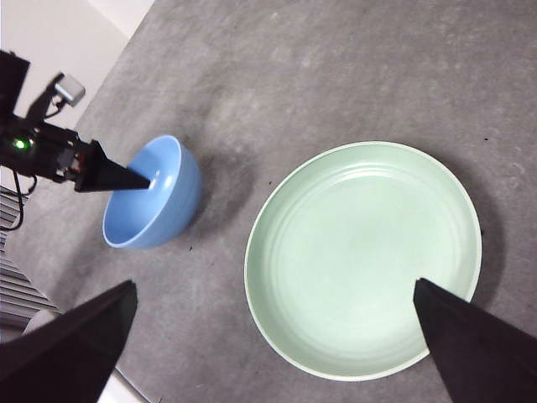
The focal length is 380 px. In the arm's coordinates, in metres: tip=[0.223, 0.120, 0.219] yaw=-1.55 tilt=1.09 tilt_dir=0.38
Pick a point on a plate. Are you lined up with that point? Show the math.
Plate: at (365, 260)
Spot straight below the gripper: (435, 382)
Gap right in the image ≈ -0.032 m
Gap up in the image ≈ 0.094 m
Image right, in the arm's axes = (cos(yaw), sin(yaw)) = (cos(-1.55), sin(-1.55)) = (0.021, -1.000)
Image up, in the arm's axes = (-sin(yaw), cos(yaw)) = (1.000, 0.021)
Move = gap right × image right + gap up × image up = -0.032 × (0.021, -1.000) + 0.094 × (1.000, 0.021) = (0.093, 0.034) m
Goal = tip + move = (0.223, 0.120) + (0.093, 0.034) = (0.316, 0.154) m
Length of the move = √(0.093² + 0.034²) = 0.099 m
Lined up (within 0.02 m)? 0.099 ≥ 0.02, so no
